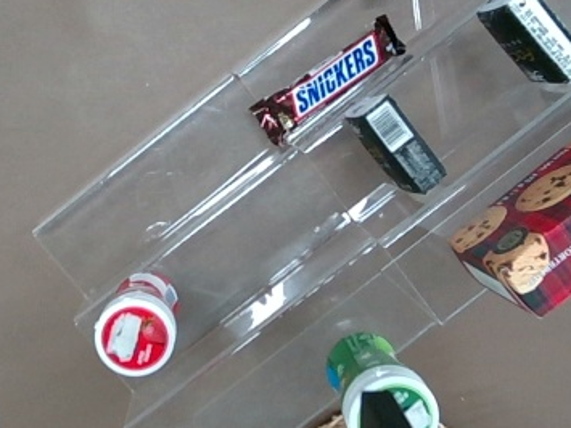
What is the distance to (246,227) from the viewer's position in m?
0.596

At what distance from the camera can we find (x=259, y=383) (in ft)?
1.705

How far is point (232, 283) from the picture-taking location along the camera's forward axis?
0.604 metres

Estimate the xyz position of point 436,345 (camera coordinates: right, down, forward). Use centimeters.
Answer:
(14.2, 12.4, 63.2)

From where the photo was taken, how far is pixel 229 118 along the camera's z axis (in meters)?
0.575

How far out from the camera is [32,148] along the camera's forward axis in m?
0.562

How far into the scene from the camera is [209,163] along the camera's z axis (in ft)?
1.900

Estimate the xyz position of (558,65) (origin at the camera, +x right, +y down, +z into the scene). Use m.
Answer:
(0.178, -0.098, 0.433)

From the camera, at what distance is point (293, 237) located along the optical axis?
23.69 inches

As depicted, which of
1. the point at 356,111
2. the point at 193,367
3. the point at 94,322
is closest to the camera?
the point at 356,111

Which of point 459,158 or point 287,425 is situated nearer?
point 287,425

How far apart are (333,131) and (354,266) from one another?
0.411 feet

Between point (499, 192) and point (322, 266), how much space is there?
6.76 inches

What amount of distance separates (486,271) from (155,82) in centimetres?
32.6

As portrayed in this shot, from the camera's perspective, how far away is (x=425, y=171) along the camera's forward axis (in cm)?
44.1

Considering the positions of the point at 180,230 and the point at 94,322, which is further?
the point at 180,230

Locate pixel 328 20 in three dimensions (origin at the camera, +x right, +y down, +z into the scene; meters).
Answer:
(0.039, -0.175, 0.574)

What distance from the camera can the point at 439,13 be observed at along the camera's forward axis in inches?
22.81

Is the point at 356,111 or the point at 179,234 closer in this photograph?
the point at 356,111

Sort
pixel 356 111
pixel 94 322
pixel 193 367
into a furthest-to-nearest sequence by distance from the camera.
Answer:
pixel 193 367
pixel 94 322
pixel 356 111

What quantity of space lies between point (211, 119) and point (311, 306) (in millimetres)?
190

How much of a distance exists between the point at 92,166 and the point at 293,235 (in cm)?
19.6

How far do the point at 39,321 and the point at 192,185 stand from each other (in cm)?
19.2
